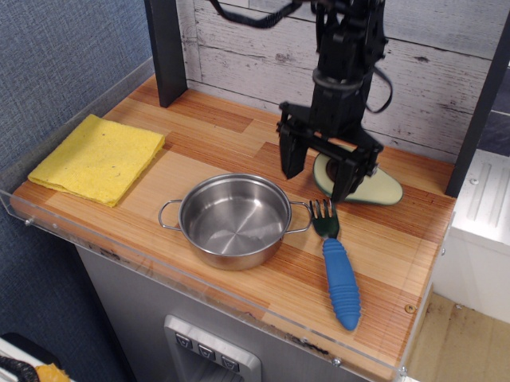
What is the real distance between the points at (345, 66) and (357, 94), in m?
0.038
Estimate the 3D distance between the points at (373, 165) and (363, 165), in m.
0.008
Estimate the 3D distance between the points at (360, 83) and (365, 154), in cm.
6.0
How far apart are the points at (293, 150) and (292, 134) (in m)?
0.018
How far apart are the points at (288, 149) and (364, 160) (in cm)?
7.2
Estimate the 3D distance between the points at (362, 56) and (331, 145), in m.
0.087
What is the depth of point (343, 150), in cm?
41.8
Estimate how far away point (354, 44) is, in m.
0.354
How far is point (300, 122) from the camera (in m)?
0.437
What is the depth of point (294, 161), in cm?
45.5
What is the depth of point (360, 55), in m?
0.367
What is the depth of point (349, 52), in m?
0.359
